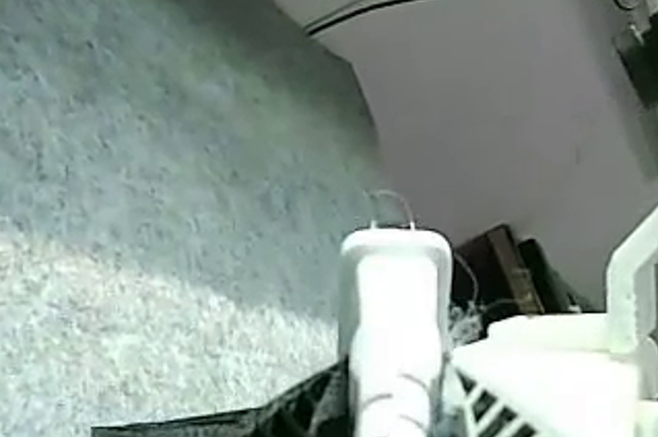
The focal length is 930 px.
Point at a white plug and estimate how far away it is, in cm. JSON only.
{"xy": [395, 306], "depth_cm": 12.4}
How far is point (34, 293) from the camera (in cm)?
25.6
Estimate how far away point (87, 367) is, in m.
0.262
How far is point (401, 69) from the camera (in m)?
0.790
